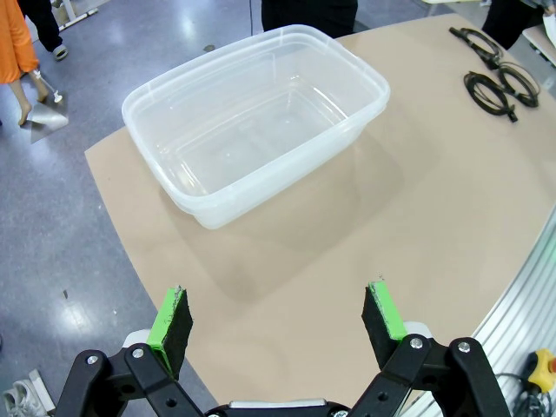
The real-world distance between the point at (18, 295) and the point at (35, 117) is approximately 121 cm.
distance from the point at (16, 320) to the point at (498, 321) is roughly 186 cm
Seen from the camera, the point at (18, 295) lies at a depth of 115 cm.
